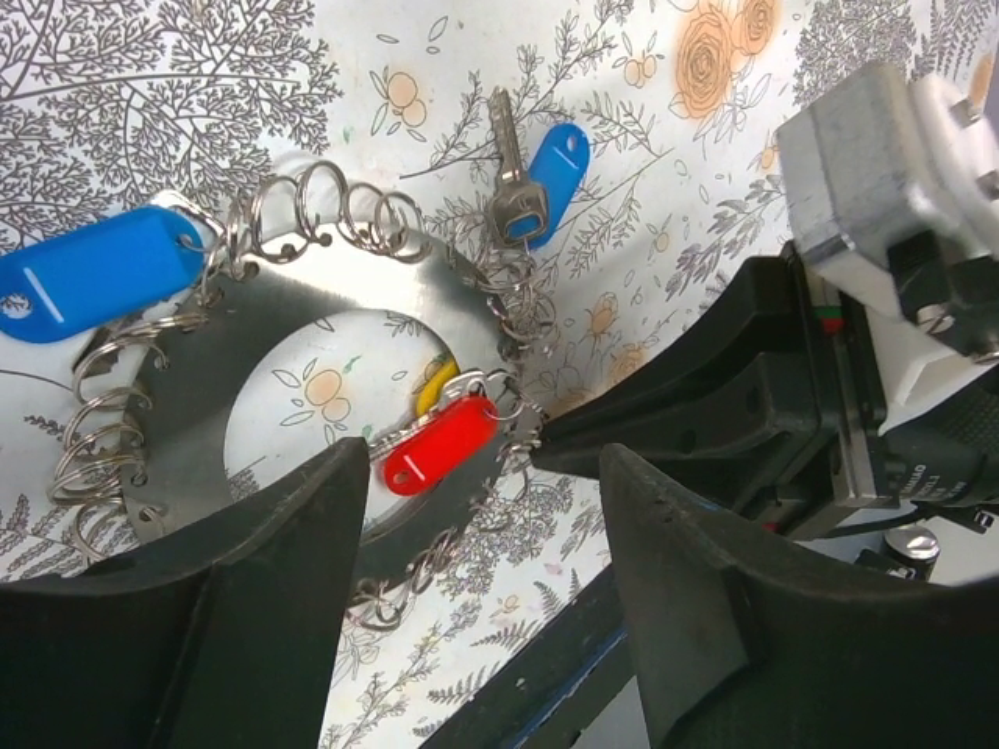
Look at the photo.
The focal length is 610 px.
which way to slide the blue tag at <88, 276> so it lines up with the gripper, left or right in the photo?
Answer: right
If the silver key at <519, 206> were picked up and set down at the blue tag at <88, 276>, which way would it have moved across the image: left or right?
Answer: left
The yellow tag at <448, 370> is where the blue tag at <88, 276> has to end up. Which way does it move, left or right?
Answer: right
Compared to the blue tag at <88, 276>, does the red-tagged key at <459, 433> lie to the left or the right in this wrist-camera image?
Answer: right
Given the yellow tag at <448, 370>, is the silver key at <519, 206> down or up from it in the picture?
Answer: up
